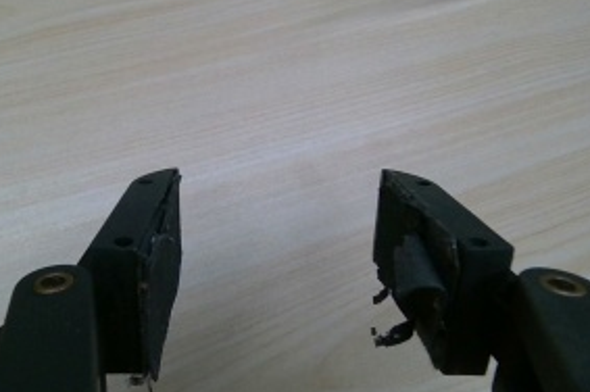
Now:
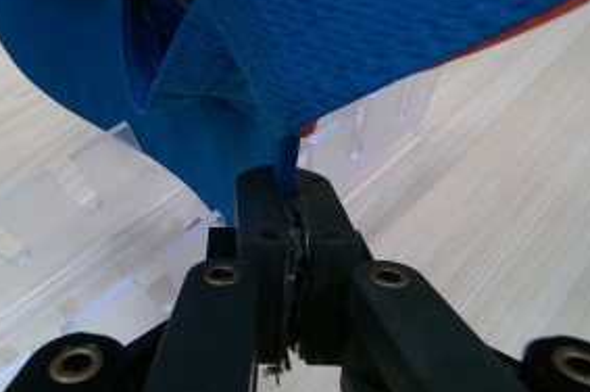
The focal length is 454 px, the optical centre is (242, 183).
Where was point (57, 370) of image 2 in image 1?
on the gripper
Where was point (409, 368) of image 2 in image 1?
on the gripper
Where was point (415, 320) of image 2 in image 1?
on the gripper
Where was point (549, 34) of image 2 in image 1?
out of view
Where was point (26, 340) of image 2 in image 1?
out of view
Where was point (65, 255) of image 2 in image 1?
out of view
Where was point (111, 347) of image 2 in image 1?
on the gripper
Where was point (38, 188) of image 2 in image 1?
out of view
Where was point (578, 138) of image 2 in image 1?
out of view
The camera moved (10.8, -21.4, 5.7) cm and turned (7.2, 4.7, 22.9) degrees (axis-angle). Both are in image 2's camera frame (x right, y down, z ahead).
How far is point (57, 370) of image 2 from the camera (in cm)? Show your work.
In image 1: it moves with the camera, so can't triangulate
Estimated depth ≈ 5.7 cm
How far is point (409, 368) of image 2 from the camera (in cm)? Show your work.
In image 1: it moves with the camera, so can't triangulate
Estimated depth ≈ 5.5 cm
